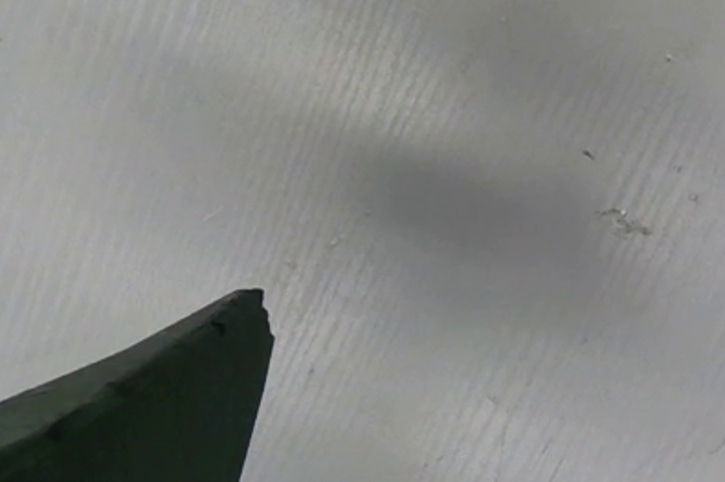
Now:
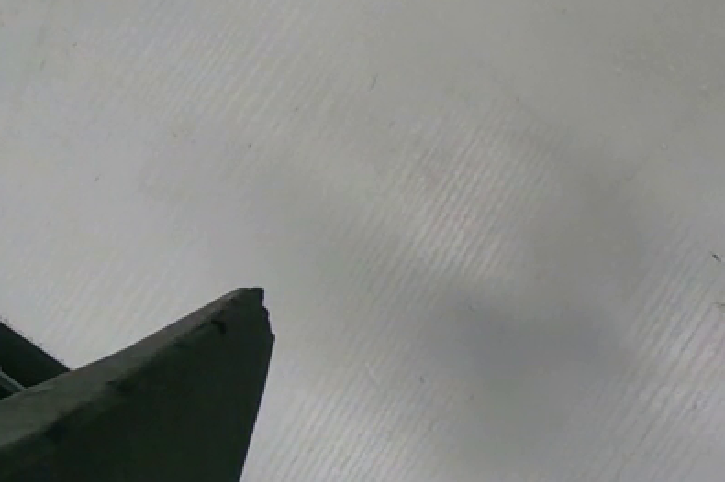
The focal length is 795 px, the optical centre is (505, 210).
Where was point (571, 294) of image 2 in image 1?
[415, 226]
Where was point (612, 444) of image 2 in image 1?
[492, 397]
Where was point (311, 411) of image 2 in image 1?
hidden
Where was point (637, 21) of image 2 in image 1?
out of view
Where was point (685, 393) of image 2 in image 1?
[572, 324]
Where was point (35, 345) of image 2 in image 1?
out of view
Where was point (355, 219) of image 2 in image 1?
[118, 172]
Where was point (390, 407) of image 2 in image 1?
hidden
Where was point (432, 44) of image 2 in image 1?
out of view
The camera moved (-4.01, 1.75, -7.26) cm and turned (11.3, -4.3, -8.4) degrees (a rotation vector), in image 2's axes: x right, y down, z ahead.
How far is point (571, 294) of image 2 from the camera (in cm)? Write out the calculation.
In image 1: (415, 226)
Lens distortion: small
Without the rotation = (415, 226) rotated by (-11.3, 4.3, 8.4) degrees = (461, 375)
Disparity in x = 461 − 571 = -110 px
Pixels from centre = 461 − 505 = -44 px
Depth = (focal length × move right − pixels from centre × move ahead) ÷ disparity = (795 × (-4.01) − (-44) × (-7.26)) ÷ (-110) = (-3187.95 − 319.44) ÷ (-110) = -3507.39 ÷ (-110) = 31.9 cm
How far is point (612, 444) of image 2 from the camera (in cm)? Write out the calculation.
In image 1: (492, 397)
Lens distortion: small
Without the rotation = (492, 397) rotated by (-11.3, 4.3, 8.4) degrees = (512, 573)
Disparity in y = 573 − 444 = 129 px
Pixels from centre = 573 − 210 = 363 px
Depth = (focal length × move down − pixels from centre × move ahead) ÷ disparity = (795 × 1.75 − 363 × (-7.26)) ÷ 129 = (1391.25 − (-2635.38)) ÷ 129 = 4026.63 ÷ 129 = 31.2 cm
